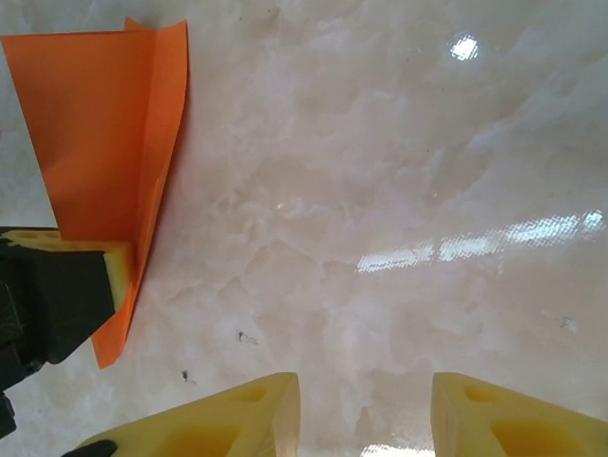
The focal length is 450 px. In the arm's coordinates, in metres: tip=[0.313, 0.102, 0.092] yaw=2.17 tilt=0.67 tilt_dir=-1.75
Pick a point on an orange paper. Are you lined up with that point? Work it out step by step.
Orange paper: pixel (102, 94)
Going straight down, the gripper lands at: (479, 317)
Offset right in the image ~ -0.182 m
Offset up in the image ~ 0.102 m
Image right, in the arm's axes = (cos(yaw), sin(yaw)) = (cos(2.17), sin(2.17)) = (-0.564, 0.826)
Image up, in the arm's axes = (-sin(yaw), cos(yaw)) = (-0.826, -0.564)
Move = offset right * image right + offset up * image up = -0.182 * (-0.564, 0.826) + 0.102 * (-0.826, -0.564) = (0.018, -0.208) m
Target = tip + move = (0.313, 0.102) + (0.018, -0.208) = (0.331, -0.106) m
Distance to move = sqrt(0.018**2 + (-0.208)**2) = 0.209 m
Lined up (within 0.02 m)? 0.209 >= 0.02, so no
